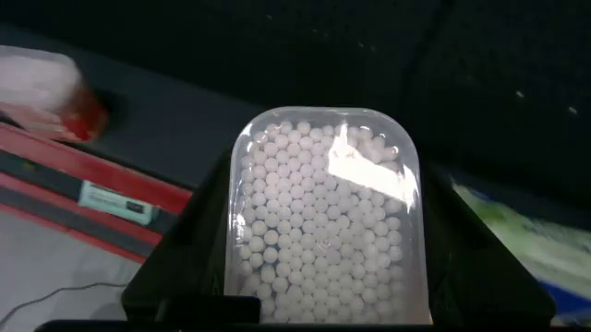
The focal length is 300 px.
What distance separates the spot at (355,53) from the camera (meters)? approx. 0.44 m
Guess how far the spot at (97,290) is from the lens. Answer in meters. approx. 1.08 m
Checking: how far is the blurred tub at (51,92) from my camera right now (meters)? approx. 0.29 m
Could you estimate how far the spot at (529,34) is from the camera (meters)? approx. 0.39 m
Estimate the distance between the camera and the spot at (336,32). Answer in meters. approx. 0.44 m
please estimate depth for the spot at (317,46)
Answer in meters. approx. 0.44 m
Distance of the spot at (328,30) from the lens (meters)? approx. 0.44 m
